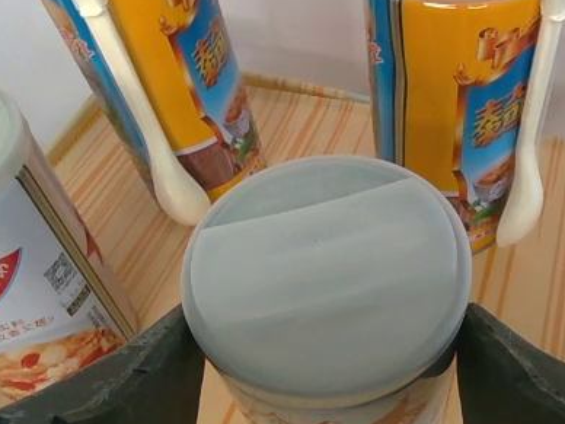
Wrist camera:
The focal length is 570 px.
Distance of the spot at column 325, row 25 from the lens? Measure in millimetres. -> The spot at column 325, row 25 sits about 462 millimetres away.
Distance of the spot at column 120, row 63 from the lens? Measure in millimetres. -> The spot at column 120, row 63 sits about 223 millimetres away.
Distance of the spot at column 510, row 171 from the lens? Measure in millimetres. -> The spot at column 510, row 171 sits about 223 millimetres away.
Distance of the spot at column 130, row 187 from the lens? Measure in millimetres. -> The spot at column 130, row 187 sits about 329 millimetres away.
